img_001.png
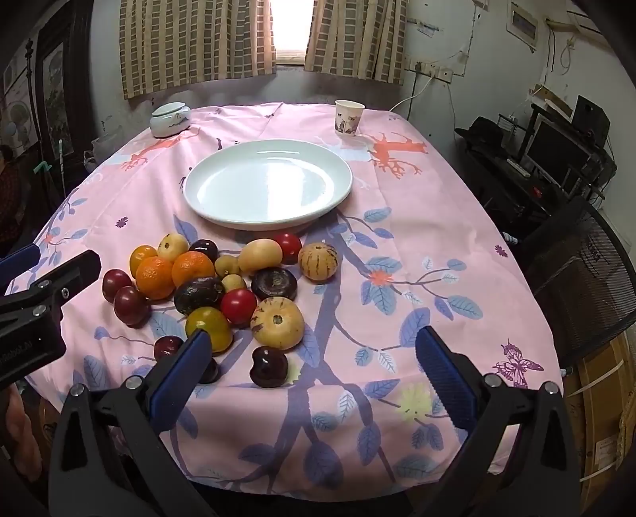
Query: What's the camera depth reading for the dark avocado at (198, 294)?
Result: Depth: 0.196 metres.
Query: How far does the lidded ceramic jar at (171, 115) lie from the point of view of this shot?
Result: Maybe 0.517 metres.
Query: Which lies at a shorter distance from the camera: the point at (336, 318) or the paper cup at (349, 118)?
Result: The point at (336, 318).
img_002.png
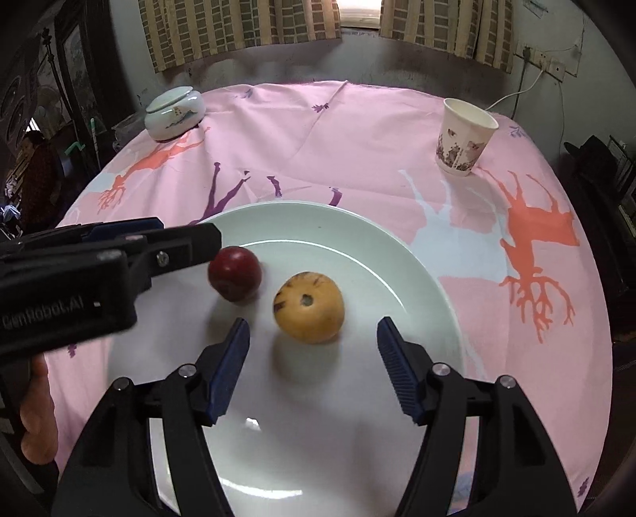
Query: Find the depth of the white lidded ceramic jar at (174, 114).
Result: Looks like 0.347 metres.
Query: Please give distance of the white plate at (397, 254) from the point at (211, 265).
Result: Around 0.132 metres.
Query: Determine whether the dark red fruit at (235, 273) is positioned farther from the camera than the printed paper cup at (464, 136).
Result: no
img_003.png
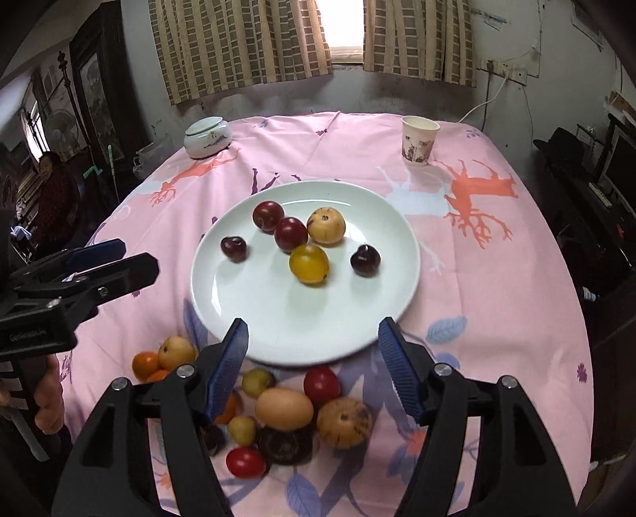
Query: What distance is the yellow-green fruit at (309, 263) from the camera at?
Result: 0.239 metres or so.
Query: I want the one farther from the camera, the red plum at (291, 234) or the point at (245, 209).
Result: The point at (245, 209).
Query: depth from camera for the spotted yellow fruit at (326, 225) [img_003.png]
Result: 0.272 metres from the camera.
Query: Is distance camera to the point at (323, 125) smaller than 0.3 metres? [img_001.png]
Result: no
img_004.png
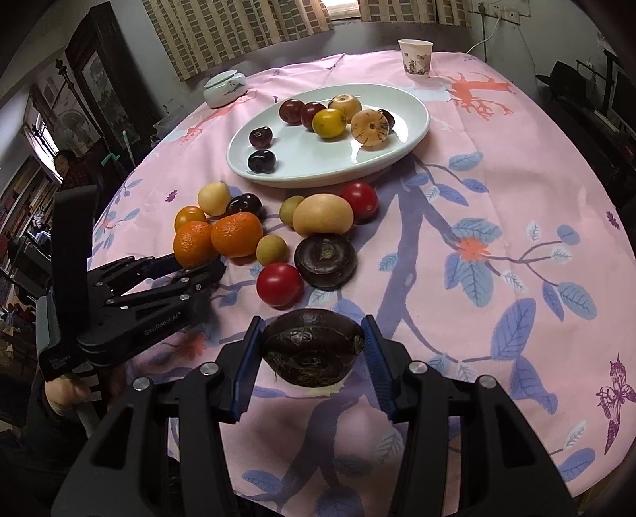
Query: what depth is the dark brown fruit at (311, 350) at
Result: Maybe 0.099 metres.
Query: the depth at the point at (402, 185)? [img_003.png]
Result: Its depth is about 0.362 metres.
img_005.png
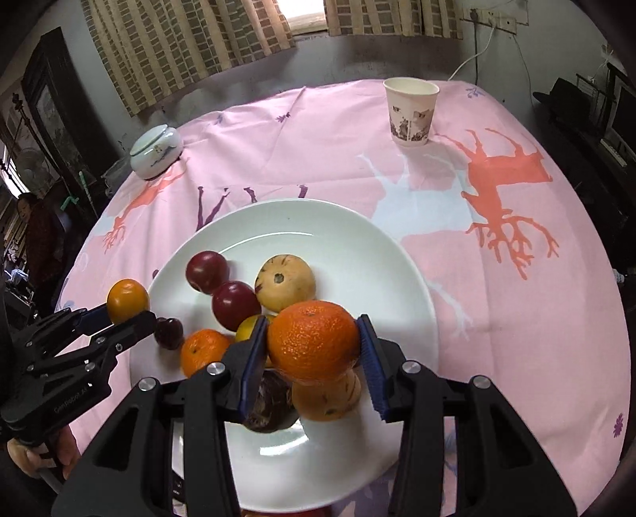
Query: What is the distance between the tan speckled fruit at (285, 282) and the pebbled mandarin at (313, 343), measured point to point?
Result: Roughly 0.078 metres in a straight line.
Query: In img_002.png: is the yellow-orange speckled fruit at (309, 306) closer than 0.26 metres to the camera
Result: yes
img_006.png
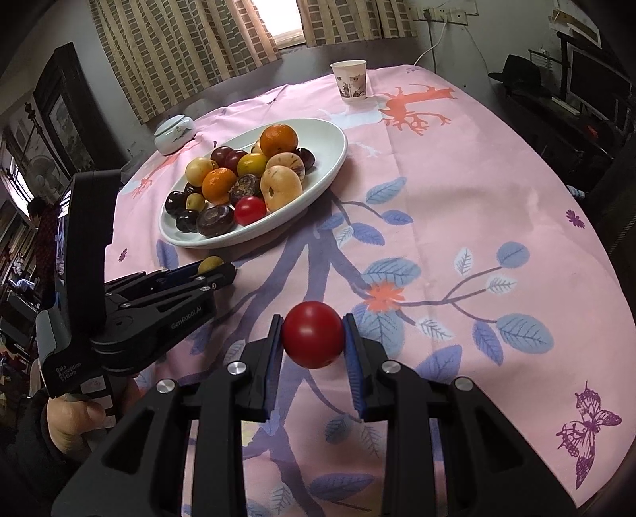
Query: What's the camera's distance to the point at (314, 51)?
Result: Depth: 0.824 metres.
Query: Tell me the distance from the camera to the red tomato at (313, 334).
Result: The camera is 0.108 metres from the red tomato at (313, 334).
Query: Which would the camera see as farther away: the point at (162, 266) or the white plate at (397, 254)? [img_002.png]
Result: The white plate at (397, 254), by depth.
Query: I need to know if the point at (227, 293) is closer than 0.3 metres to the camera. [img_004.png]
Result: yes
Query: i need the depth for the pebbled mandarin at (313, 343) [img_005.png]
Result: It's about 0.098 metres away.
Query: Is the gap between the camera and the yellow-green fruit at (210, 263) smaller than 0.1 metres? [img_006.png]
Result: no
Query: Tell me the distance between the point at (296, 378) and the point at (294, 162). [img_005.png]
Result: I'd say 0.283 metres.
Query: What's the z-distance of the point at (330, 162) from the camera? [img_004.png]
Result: It's 0.249 metres away.
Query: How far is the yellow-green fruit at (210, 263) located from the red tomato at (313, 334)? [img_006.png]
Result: My estimate is 0.133 metres.
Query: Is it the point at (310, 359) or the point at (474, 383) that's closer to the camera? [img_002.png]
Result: The point at (474, 383).
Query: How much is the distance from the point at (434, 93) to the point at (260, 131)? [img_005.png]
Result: Somewhere around 0.302 metres.
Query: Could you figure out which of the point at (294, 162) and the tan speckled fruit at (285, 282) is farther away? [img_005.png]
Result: Farther: the point at (294, 162)
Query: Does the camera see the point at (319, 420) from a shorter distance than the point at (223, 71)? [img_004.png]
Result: yes
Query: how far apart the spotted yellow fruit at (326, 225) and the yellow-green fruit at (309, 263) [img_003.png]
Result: Just about 0.056 metres.
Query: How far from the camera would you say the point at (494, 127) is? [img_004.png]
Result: It's about 0.219 metres away.
